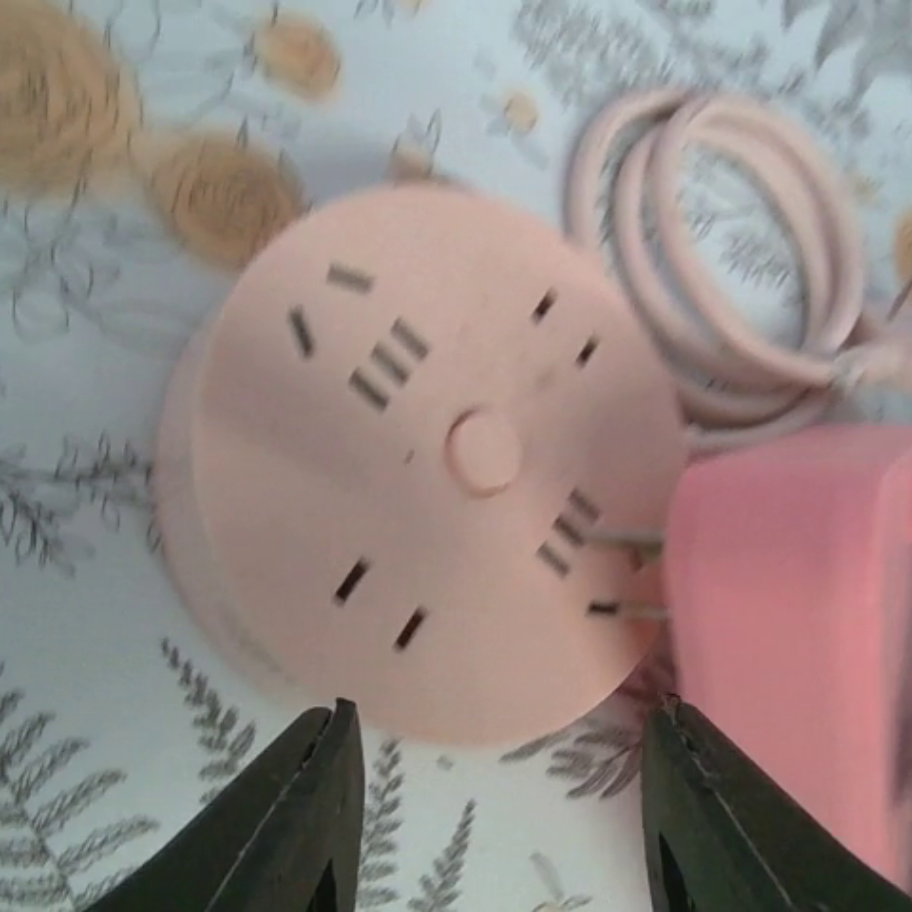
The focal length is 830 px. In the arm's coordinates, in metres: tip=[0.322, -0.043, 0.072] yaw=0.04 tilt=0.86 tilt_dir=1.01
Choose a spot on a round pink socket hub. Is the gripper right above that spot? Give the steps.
Round pink socket hub: pixel (424, 422)
Where the gripper would land: (371, 729)
Error right in the picture ~ 0.009 m
Error up in the picture ~ 0.050 m
Picture right, in the arm's axes = (cos(yaw), sin(yaw)) = (cos(0.04), sin(0.04)) = (0.999, 0.040)
Picture up, in the arm's axes = (-sin(yaw), cos(yaw)) = (-0.040, 0.999)
Move = error right * picture right + error up * picture up = 0.009 * (0.999, 0.040) + 0.050 * (-0.040, 0.999) = (0.007, 0.050) m
New position = tip + move = (0.322, -0.043) + (0.007, 0.050) = (0.329, 0.007) m
Length of the move = sqrt(0.007**2 + 0.050**2) = 0.050 m
Lined up (within 0.02 m)? 0.050 >= 0.02, so no
